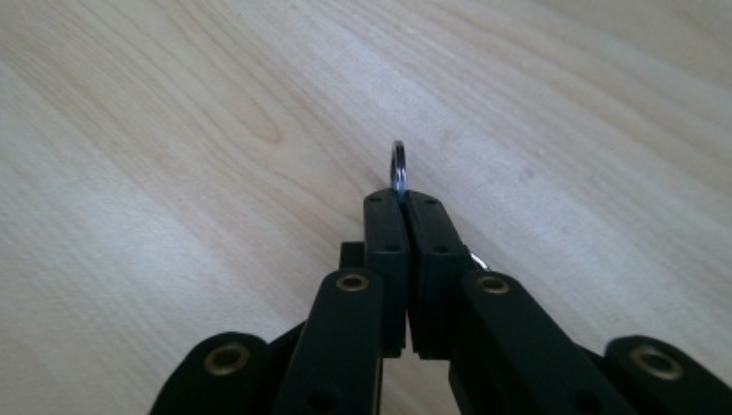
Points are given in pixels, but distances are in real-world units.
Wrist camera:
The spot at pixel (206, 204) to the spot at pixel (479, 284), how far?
Somewhere around 9.6 cm.
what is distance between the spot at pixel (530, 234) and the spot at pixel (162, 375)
It's about 12.6 cm.
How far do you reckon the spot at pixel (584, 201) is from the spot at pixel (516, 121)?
I'd say 3.6 cm.
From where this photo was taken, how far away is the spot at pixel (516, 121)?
The spot at pixel (516, 121) sits about 13.6 cm away.
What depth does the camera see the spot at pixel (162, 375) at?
I'd estimate 11.9 cm.
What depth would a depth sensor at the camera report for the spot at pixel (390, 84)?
13.8 cm from the camera.
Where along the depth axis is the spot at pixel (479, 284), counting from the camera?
Approximately 7.2 cm.
